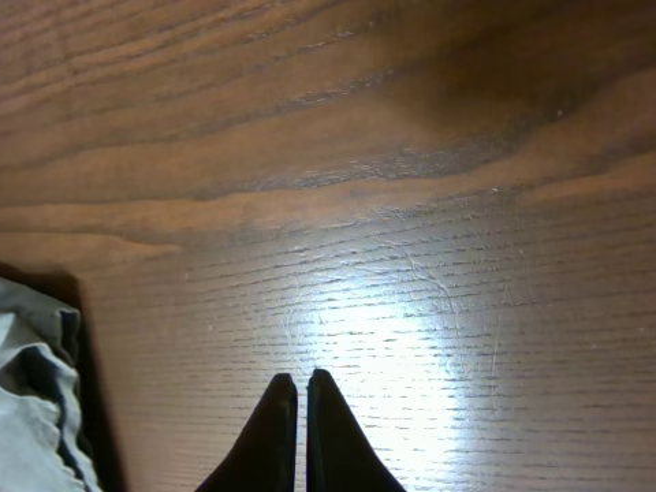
Please report how much more distance separates the camera from point x=163, y=324 than from point x=275, y=418.
=> I'd say 14.0 centimetres.
Need depth of point x=235, y=193 from the camera.
=> Its depth is about 18.0 centimetres.
In this image, which is closer: point x=436, y=155 or point x=287, y=289?
=> It looks like point x=436, y=155 is nearer.
Along the viewing direction, how far away is point x=417, y=358?
=> Close to 18.1 centimetres.
From where this photo was taken, how far away is point x=298, y=350?
=> That's 19.5 centimetres.
